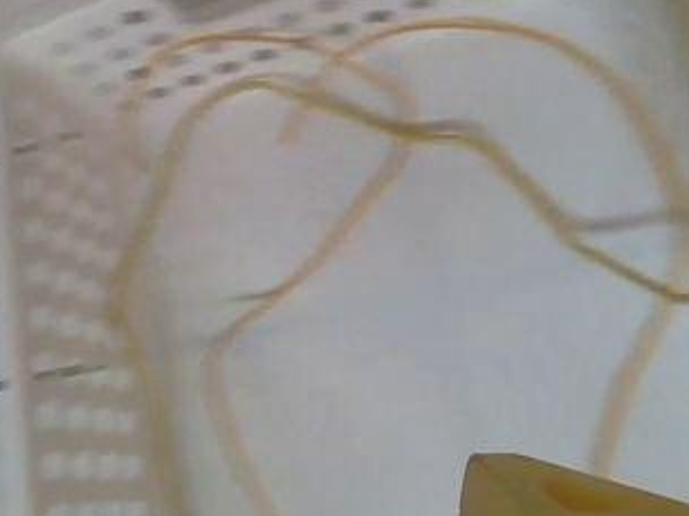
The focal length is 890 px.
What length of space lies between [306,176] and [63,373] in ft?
0.375

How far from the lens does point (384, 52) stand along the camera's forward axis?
1.068 feet

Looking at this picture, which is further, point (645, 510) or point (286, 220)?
point (286, 220)

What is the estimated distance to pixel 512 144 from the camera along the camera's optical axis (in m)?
0.316

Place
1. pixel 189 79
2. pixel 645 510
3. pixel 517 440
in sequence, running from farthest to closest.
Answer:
pixel 189 79 > pixel 517 440 > pixel 645 510

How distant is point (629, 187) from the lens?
30.5 cm

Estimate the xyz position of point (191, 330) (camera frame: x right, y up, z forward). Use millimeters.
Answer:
(-57, -27, 328)

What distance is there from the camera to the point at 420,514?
29.7 centimetres

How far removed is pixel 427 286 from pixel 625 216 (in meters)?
0.067

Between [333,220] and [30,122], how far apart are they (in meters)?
0.113

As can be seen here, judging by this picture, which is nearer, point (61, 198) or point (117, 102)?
point (61, 198)

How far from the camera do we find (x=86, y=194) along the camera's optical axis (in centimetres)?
31.8

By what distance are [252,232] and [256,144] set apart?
0.034m

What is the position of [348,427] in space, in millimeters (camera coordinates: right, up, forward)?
(1, -56, 308)

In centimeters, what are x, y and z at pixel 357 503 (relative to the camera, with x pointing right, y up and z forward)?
(0.3, -8.0, 30.2)

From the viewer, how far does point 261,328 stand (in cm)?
32.2

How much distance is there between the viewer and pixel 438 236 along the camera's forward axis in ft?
1.034

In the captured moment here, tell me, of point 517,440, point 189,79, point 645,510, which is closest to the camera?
point 645,510

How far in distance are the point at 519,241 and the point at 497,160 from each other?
29 millimetres

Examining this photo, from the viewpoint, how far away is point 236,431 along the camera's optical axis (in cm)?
31.6

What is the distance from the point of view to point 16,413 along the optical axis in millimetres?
249

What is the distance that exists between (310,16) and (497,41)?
0.226 feet
